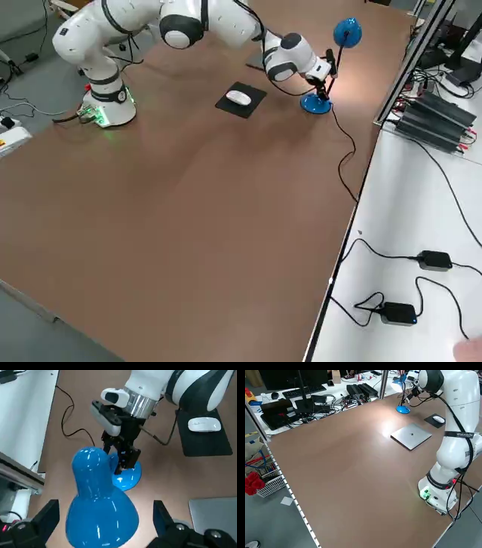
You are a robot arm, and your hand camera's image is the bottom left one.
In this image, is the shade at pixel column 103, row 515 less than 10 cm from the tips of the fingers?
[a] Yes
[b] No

a

